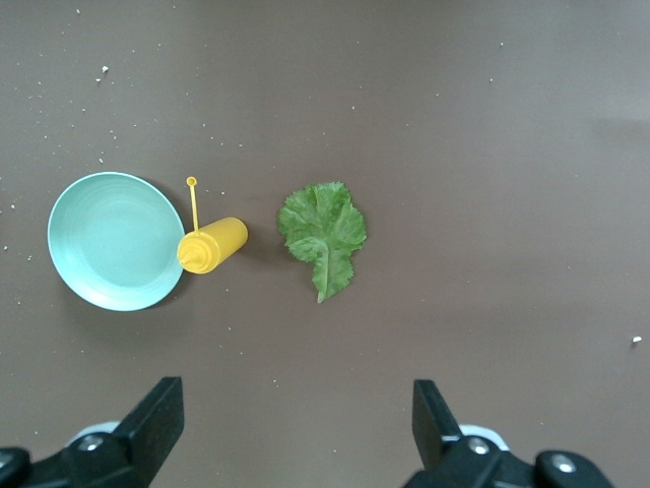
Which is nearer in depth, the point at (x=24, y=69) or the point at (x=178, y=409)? point at (x=178, y=409)
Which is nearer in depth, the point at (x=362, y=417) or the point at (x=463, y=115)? point at (x=463, y=115)
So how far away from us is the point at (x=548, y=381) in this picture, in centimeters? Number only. 59.1
